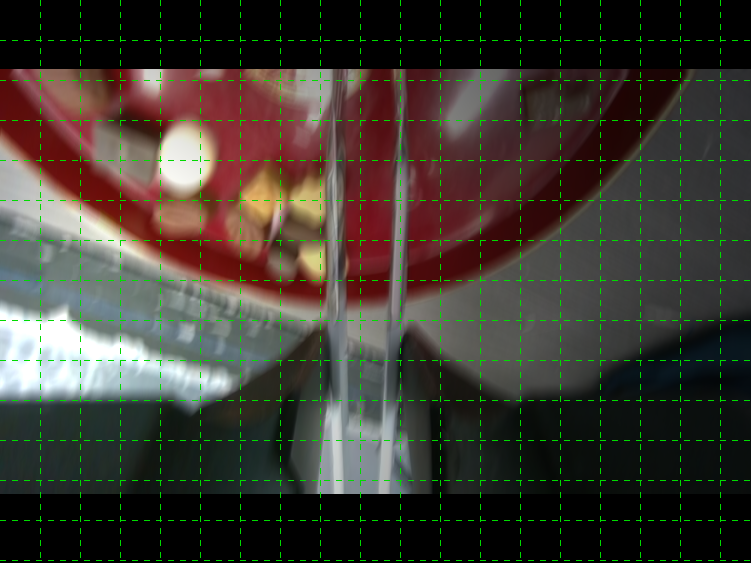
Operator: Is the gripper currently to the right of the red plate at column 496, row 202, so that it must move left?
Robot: No.
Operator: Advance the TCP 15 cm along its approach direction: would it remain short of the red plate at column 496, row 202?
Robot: No.
